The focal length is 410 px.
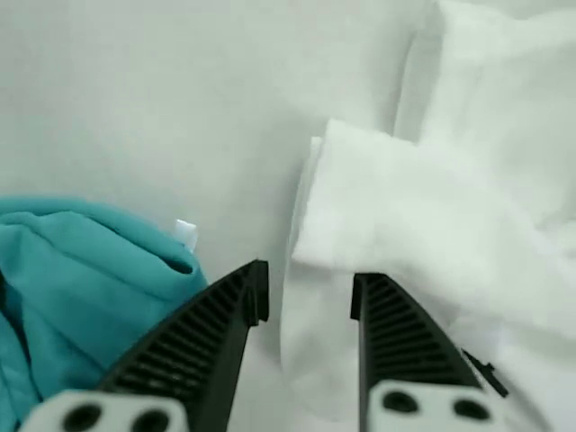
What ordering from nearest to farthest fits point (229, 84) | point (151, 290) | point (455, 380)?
point (455, 380) < point (151, 290) < point (229, 84)

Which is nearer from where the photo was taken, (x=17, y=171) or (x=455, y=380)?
(x=455, y=380)

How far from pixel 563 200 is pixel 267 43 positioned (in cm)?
11.1

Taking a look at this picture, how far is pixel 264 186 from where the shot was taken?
0.147 metres

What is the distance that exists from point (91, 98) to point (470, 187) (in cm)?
13.5

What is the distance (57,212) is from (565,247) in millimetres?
168

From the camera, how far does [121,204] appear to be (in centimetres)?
15.4

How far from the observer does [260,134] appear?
0.143 metres

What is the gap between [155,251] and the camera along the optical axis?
124 mm

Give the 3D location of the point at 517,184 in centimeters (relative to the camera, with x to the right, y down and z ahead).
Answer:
(7.6, -1.0, 13.5)

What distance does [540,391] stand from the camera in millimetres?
148

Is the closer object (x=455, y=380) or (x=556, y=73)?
(x=455, y=380)

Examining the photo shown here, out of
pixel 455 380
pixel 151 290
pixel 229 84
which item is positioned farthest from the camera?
pixel 229 84

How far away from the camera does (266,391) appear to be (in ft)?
0.542

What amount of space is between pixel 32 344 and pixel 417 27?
0.156 m

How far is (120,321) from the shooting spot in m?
0.121

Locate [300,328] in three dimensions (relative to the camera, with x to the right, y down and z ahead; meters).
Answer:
(0.005, 0.041, 0.147)

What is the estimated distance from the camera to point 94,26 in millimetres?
141

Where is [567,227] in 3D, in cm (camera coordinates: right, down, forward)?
(9.3, 0.4, 13.5)

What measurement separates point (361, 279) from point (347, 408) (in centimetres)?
6.8

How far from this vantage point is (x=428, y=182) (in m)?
0.134

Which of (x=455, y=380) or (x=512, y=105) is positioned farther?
(x=512, y=105)
